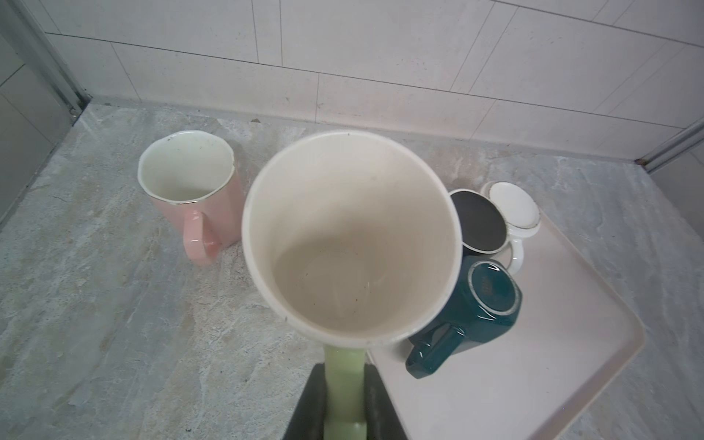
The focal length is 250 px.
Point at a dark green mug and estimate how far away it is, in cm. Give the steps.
Position in the image: (477, 315)
Edge pixels: (434, 372), (504, 268)
Size in pixels = √((504 − 434)² + (372 − 268)²) = 125 px
Real size ≈ 11.1 cm
Distance = focal length × real size / size in pixels = 250 × 11.1 / 125 = 22.2 cm
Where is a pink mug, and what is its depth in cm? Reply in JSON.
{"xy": [187, 171], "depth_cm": 26.5}
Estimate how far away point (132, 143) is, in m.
0.37
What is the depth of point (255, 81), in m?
0.41
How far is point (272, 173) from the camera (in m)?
0.10
